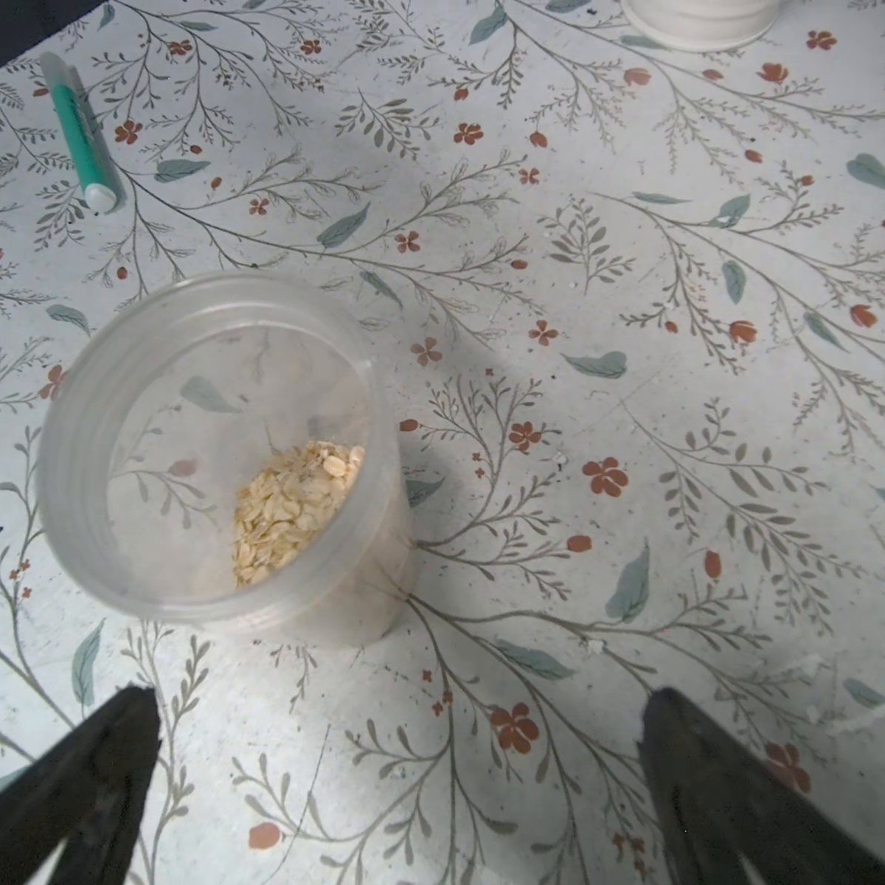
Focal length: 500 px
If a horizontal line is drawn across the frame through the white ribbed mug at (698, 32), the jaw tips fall below it.
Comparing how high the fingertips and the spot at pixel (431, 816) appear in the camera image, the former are higher.
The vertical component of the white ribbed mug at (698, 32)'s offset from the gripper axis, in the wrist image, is 15.4 cm up.
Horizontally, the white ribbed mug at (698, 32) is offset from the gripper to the right.
